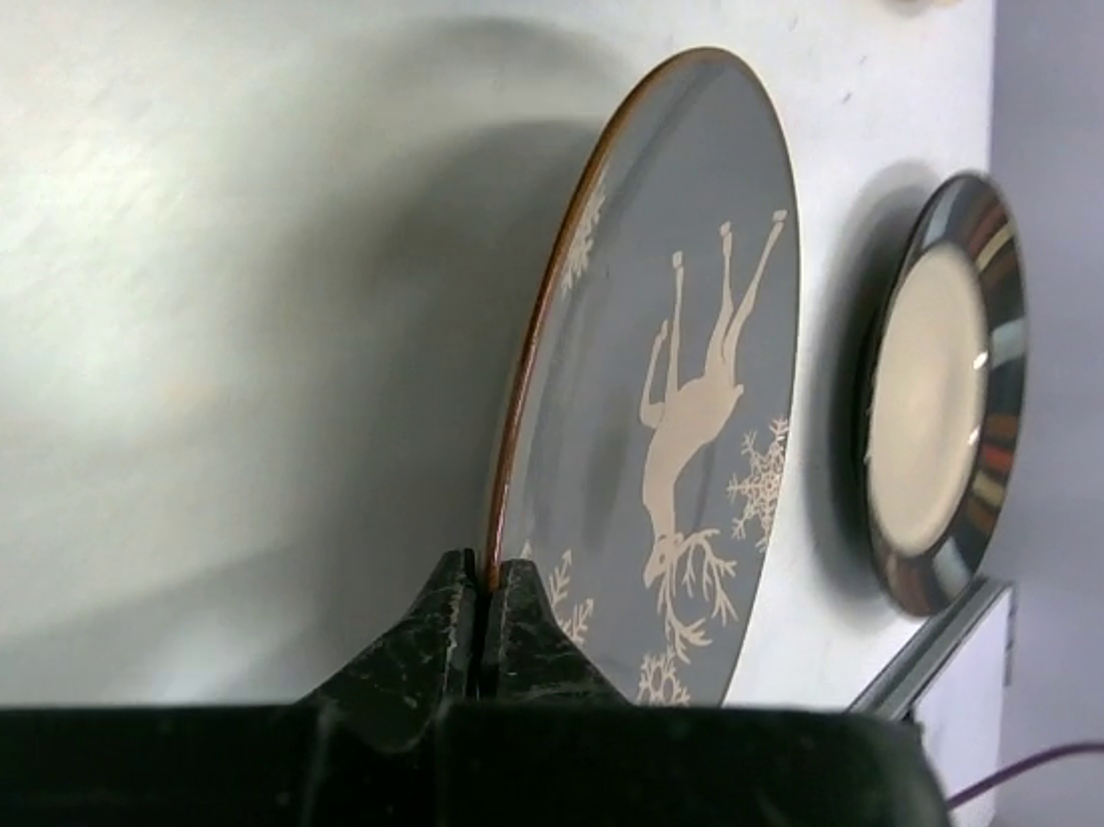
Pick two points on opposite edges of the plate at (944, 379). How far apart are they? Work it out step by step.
Physical span ≈ 21.5 cm
Edge pixels: (911, 614), (974, 174)
Apparent span = √((974 - 911)² + (614 - 174)²) = 444 px
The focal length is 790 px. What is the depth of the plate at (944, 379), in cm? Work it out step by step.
Depth = focal length · physical span / apparent span = 790 · 21.5 / 444 = 38.3 cm
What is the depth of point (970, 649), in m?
0.556
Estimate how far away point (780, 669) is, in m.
0.352
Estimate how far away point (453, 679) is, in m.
0.089
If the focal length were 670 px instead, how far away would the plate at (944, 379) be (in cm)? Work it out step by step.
Depth = focal length · physical span / apparent span = 670 · 21.5 / 444 = 32.4 cm
